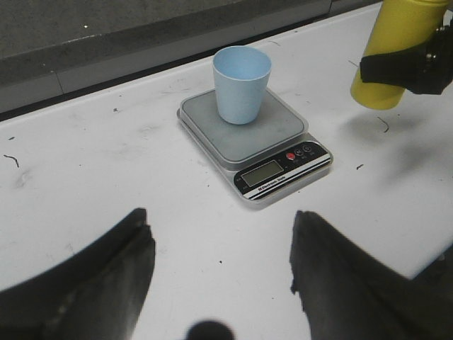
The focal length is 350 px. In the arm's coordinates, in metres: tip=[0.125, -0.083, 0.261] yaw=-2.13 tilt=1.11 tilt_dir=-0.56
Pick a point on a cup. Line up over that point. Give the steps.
Cup: at (241, 67)
Going straight down, the gripper lands: below the image
Gap right in the image: about 0.023 m
Gap up in the image: about 0.347 m
Image right, in the arm's axes = (cos(yaw), sin(yaw)) = (cos(-2.13), sin(-2.13)) = (-0.531, -0.848)
Image up, in the arm's axes = (-sin(yaw), cos(yaw)) = (0.848, -0.531)
Move = gap right * image right + gap up * image up = 0.023 * (-0.531, -0.848) + 0.347 * (0.848, -0.531) = (0.282, -0.204) m
Goal = tip + move = (0.125, -0.083) + (0.282, -0.204) = (0.407, -0.287) m
Length of the move = sqrt(0.282^2 + (-0.204)^2) = 0.348 m
Lined up before moving (within 0.02 m)? 0.348 >= 0.02, so no
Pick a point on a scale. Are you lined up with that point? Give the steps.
Scale: at (267, 157)
Going straight down, the gripper lands: below the image
Gap right in the image: about 0.061 m
Gap up in the image: about 0.255 m
Image right, in the arm's axes = (cos(yaw), sin(yaw)) = (cos(-2.13), sin(-2.13)) = (-0.531, -0.848)
Image up, in the arm's axes = (-sin(yaw), cos(yaw)) = (0.848, -0.531)
Move = gap right * image right + gap up * image up = 0.061 * (-0.531, -0.848) + 0.255 * (0.848, -0.531) = (0.184, -0.187) m
Goal = tip + move = (0.125, -0.083) + (0.184, -0.187) = (0.309, -0.270) m
Length of the move = sqrt(0.184^2 + (-0.187)^2) = 0.262 m
Lined up (within 0.02 m)? 0.262 >= 0.02, so no
